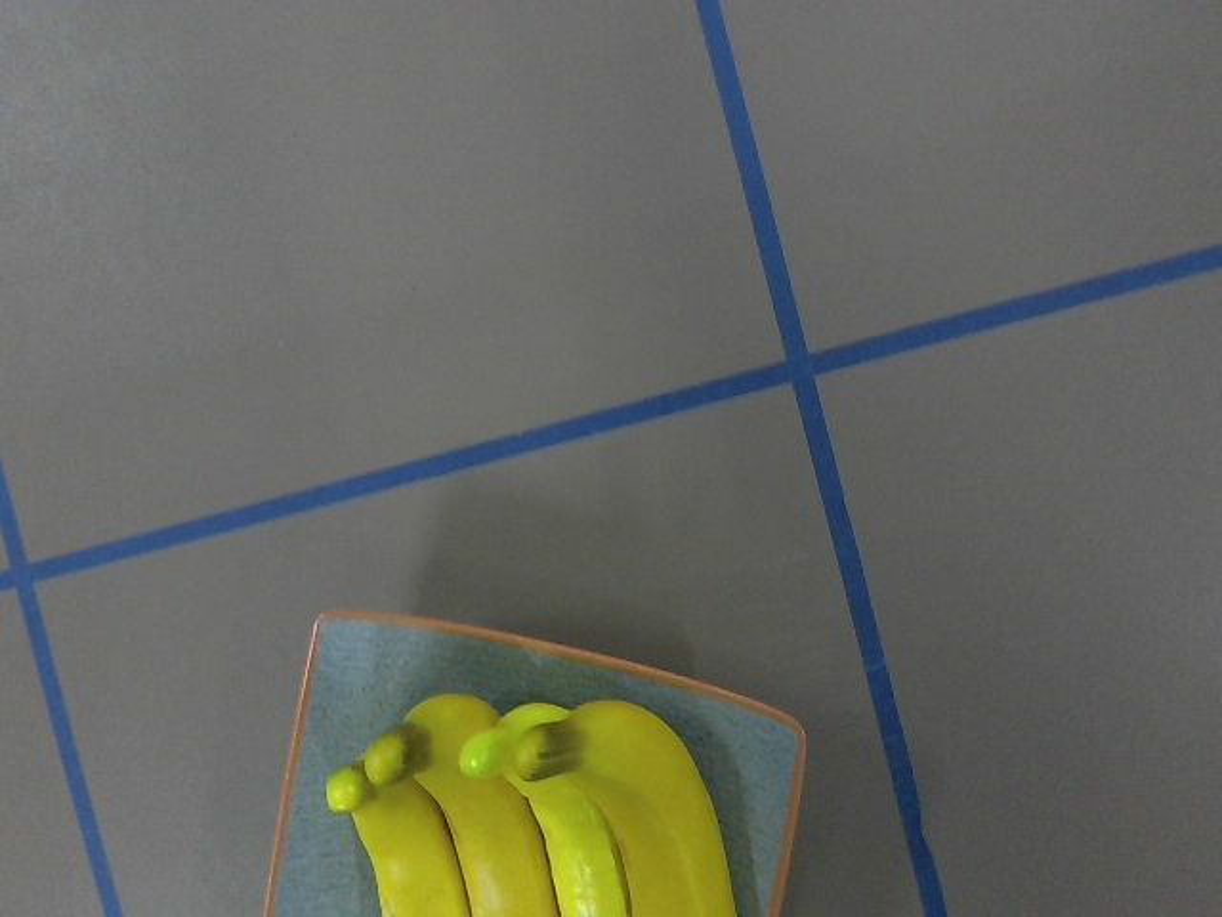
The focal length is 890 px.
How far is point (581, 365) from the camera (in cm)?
41.5
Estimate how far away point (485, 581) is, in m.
0.426
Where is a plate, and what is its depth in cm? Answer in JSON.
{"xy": [375, 663], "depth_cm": 37.1}
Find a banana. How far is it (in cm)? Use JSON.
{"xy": [401, 826], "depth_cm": 35.1}
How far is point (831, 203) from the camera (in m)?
0.399
